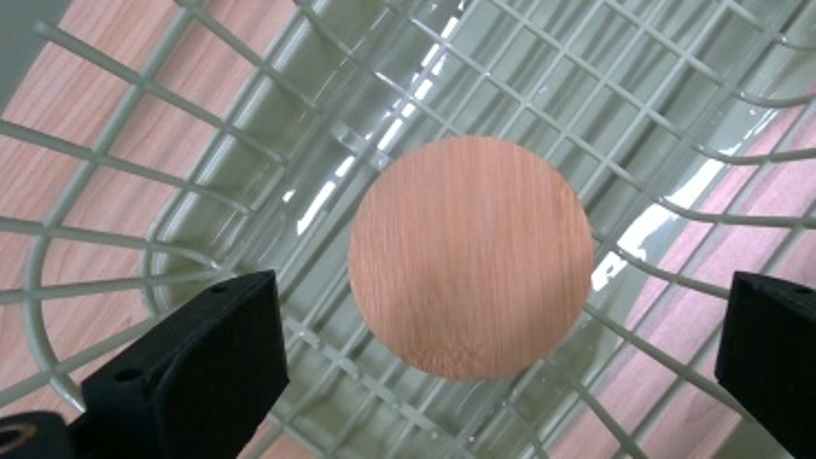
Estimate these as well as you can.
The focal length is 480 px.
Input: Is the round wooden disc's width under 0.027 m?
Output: no
